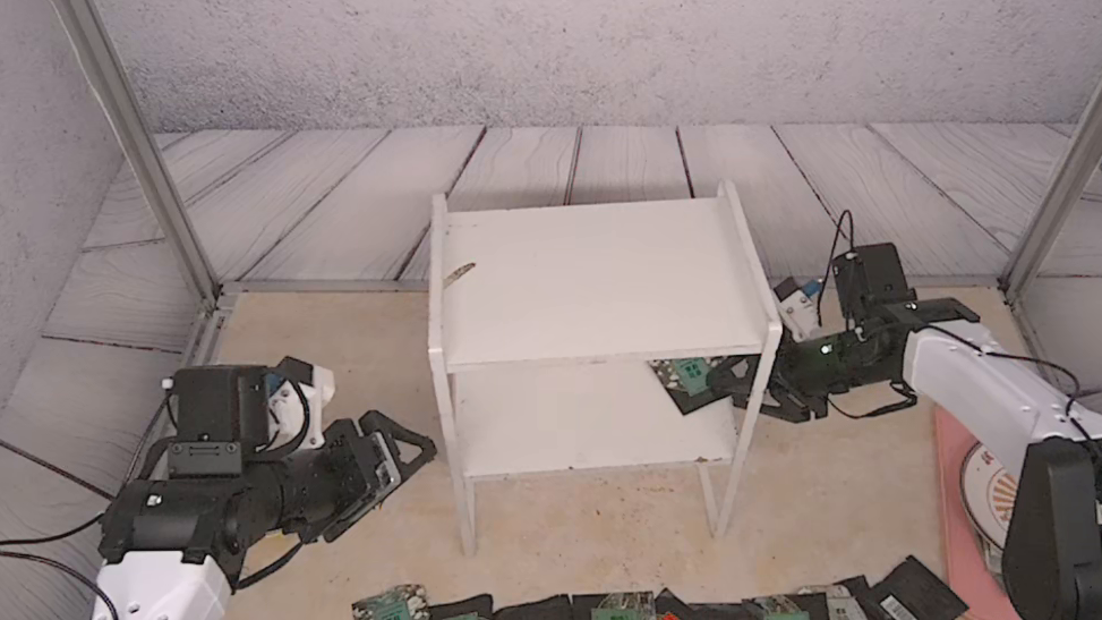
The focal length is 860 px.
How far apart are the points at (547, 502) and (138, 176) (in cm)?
66.5
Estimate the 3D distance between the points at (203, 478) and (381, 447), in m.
0.140
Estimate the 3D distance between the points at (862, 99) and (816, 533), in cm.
53.2
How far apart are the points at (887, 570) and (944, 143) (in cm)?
55.0
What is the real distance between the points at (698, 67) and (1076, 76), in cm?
45.7
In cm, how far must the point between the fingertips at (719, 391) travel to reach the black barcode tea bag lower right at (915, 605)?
30.4
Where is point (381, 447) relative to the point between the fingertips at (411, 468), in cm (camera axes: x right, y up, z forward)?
-0.8, 3.0, -8.8
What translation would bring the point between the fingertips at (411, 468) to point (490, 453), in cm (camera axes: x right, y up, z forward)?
6.2, 0.1, 10.0
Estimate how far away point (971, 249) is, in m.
1.245
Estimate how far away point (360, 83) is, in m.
1.040
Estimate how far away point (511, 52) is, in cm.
101.0
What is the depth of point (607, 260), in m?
0.803
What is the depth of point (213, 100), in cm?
105.1
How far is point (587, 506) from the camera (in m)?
1.008
